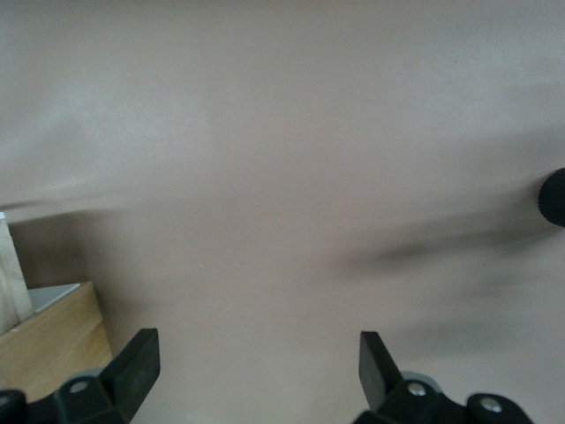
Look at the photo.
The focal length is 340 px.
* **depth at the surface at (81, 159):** 54.6cm
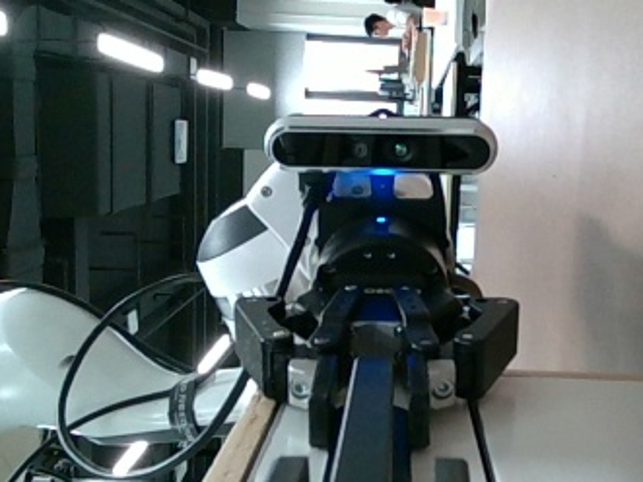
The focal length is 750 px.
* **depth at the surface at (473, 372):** 30.7cm
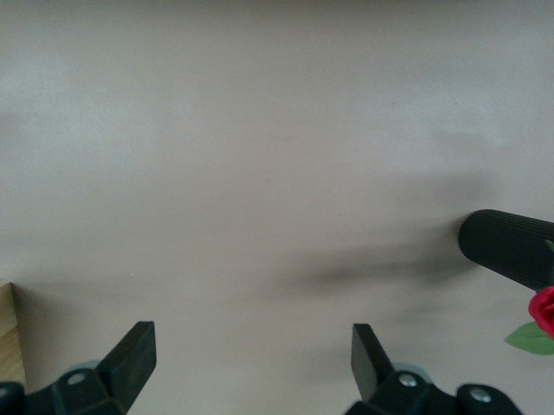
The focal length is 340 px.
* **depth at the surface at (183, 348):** 57.8cm
